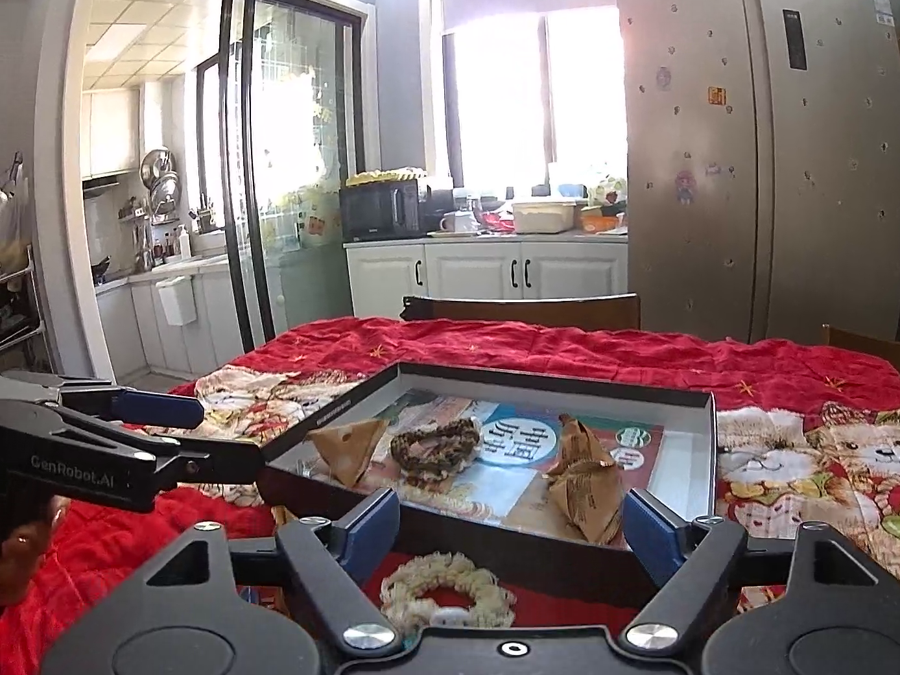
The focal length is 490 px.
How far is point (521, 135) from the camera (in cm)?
216.3
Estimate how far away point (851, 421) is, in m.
0.385
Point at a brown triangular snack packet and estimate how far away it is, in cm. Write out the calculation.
Pixel: (347, 449)
Endpoints: (347, 425), (357, 481)
Size in pixels = sqrt((357 - 347)**2 + (481 - 425)**2) = 57 px
True size ~ 4.3 cm
Depth = focal length * true size / size in pixels = 490 * 4.3 / 57 = 37.0 cm
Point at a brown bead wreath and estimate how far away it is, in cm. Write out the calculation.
Pixel: (438, 454)
Endpoints: (397, 462), (479, 442)
Size in pixels = sqrt((479 - 397)**2 + (462 - 442)**2) = 84 px
True size ~ 6.5 cm
Depth = focal length * true size / size in pixels = 490 * 6.5 / 84 = 37.9 cm
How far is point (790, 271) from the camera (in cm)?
122.5
